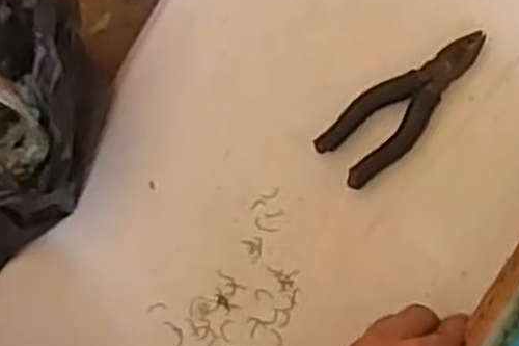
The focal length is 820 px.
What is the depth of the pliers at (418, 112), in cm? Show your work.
Edges: (349, 169), (481, 49)
Real span across the line of sight ≈ 13.1 cm
Apparent span = sqrt((481 - 349)^2 + (169 - 49)^2) = 178 px
Depth = focal length * real span / apparent span = 820 * 13.1 / 178 = 60.3 cm
